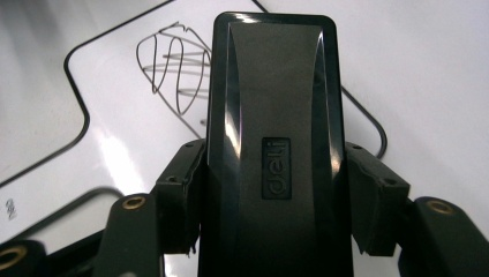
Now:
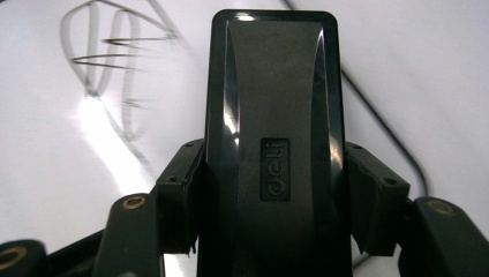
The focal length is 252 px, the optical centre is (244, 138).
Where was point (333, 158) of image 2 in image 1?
moved
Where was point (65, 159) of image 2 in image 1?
[137, 133]
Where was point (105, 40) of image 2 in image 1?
[164, 61]
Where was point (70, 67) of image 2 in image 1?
[141, 75]
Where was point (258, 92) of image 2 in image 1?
moved
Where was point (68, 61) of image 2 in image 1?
[140, 72]
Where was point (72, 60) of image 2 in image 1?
[142, 71]
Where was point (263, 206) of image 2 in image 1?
moved
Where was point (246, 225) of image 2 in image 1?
moved
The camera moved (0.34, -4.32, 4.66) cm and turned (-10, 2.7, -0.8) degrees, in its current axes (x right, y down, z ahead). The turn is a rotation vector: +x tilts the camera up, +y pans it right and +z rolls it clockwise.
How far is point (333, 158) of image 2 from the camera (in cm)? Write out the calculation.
Same point in image 1: it moved, so can't triangulate
Depth ≈ 7.7 cm
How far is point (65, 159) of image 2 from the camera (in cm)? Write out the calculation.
Same point in image 1: (137, 133)
Lens distortion: small
With the camera's turn undone = (137, 133) rotated by (10, -2.7, 0.8) degrees = (121, 86)
Disparity in y = 86 - 159 = -73 px
Pixels from centre = 86 - 138 = -52 px
Depth = (focal length · move down - pixels from centre · move ahead) / disparity = (252 · (-4.32) - (-52) · 4.66) / (-73) = (-1088.64 - (-242.32)) / (-73) = -846.32 / (-73) = 11.6 cm
